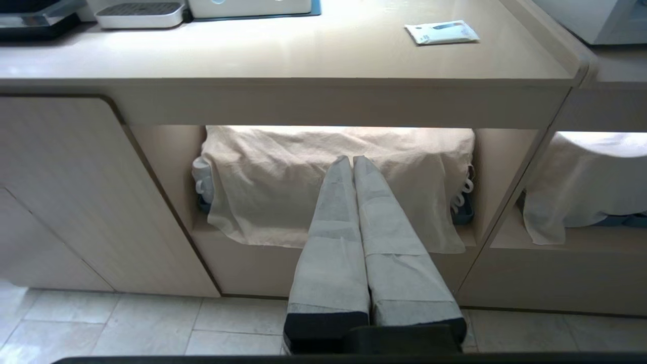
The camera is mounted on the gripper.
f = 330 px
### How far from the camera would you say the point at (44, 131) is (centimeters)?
68.7

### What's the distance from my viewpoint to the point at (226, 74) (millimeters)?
575

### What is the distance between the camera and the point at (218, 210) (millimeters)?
947

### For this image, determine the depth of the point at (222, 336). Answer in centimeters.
114.9

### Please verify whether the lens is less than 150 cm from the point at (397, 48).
yes

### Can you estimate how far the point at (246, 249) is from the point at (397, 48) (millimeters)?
676

